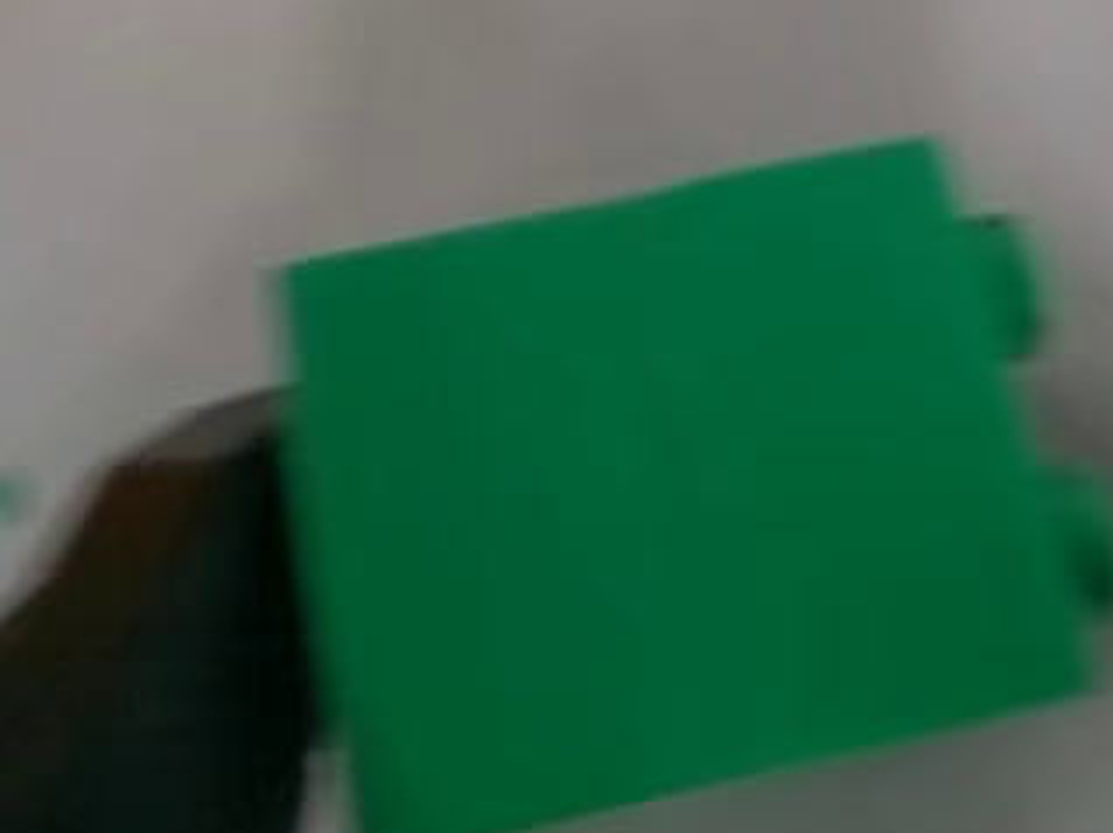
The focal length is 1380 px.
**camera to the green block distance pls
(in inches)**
Around 3 inches

